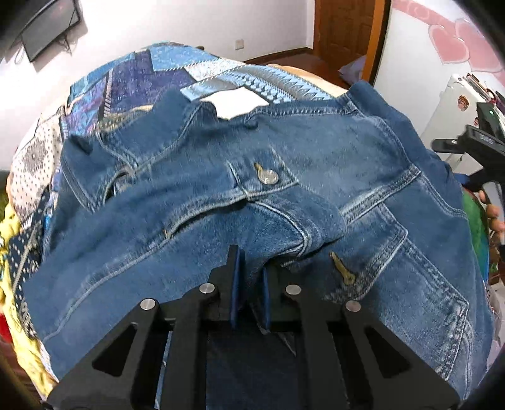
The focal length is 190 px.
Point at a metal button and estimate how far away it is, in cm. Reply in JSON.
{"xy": [269, 177], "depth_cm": 15.8}
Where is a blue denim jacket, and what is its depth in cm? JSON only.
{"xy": [284, 189], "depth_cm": 15.1}
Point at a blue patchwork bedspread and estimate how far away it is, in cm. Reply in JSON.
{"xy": [142, 79], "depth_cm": 34.0}
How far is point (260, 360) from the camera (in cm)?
9.0
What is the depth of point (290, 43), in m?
1.437
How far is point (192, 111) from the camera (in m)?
0.184
